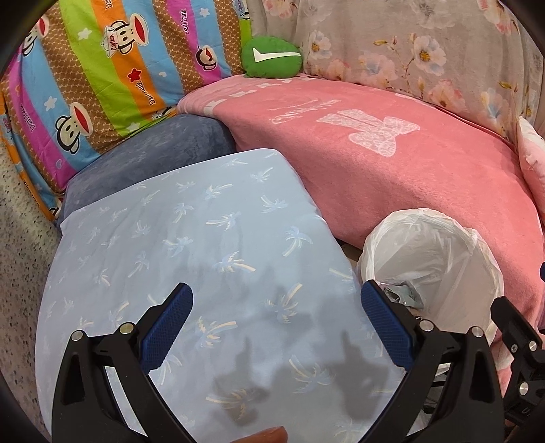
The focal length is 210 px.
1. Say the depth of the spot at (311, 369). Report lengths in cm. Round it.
about 18 cm
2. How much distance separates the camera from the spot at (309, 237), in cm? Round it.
about 30 cm
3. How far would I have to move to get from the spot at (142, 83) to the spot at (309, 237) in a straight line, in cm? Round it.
about 99 cm
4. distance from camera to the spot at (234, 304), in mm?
about 236 mm
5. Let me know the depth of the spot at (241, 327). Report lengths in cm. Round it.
about 22 cm
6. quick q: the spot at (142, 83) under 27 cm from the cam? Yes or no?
no
